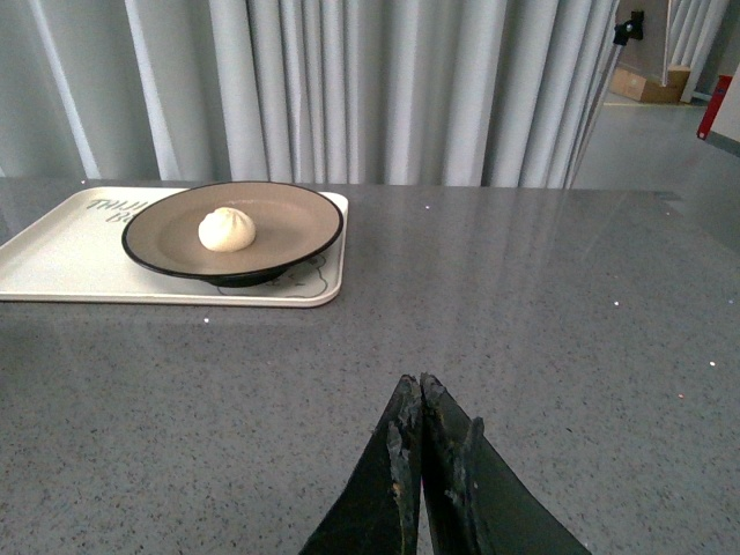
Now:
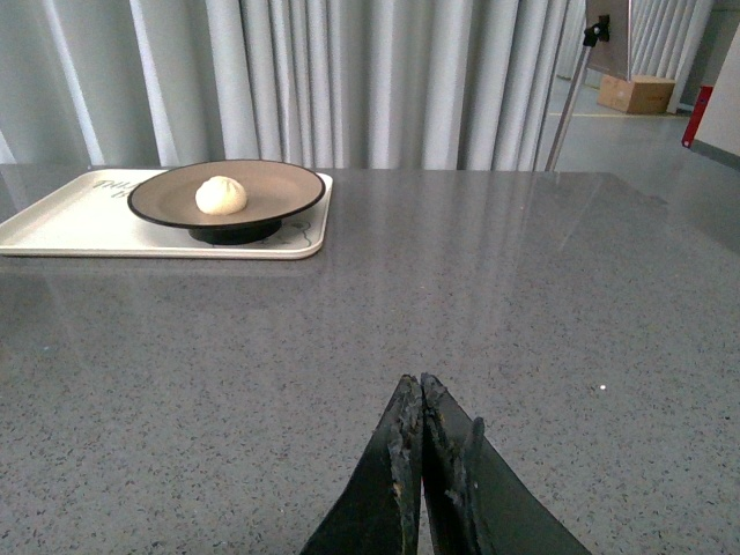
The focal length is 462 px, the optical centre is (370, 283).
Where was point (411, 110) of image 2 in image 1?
[432, 120]
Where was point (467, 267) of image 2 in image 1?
[505, 318]
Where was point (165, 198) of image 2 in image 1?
[165, 232]
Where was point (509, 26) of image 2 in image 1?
[545, 30]
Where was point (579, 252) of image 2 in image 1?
[629, 297]
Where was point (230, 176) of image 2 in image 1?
[236, 204]
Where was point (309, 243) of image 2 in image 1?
[325, 285]
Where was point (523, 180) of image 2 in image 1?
[552, 200]
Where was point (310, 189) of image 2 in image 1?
[325, 220]
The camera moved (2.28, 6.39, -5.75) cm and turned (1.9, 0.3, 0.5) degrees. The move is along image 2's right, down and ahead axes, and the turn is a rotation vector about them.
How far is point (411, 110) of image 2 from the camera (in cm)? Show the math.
Same point in image 1: (432, 120)
Lens distortion: small
Corrected for the turn = (432, 120) rotated by (-1.9, -0.3, -0.5) degrees = (428, 137)
Parallax in y = 137 − 110 = 27 px
Pixels from centre = 137 − 283 = -146 px
Depth = (focal length × move down − pixels from centre × move ahead) / parallax = (462 × 6.39 − (-146) × (-5.75)) / 27 = (2952.18 − 839.5) / 27 = 2112.68 / 27 = 78.2 cm
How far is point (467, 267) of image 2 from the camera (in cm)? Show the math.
Same point in image 1: (505, 318)
Lens distortion: small
Corrected for the turn = (505, 318) rotated by (-1.9, -0.3, -0.5) degrees = (503, 332)
Parallax in y = 332 − 267 = 65 px
Pixels from centre = 332 − 283 = 49 px
Depth = (focal length × move down − pixels from centre × move ahead) / parallax = (462 × 6.39 − 49 × (-5.75)) / 65 = (2952.18 − (-281.75)) / 65 = 3233.93 / 65 = 49.8 cm
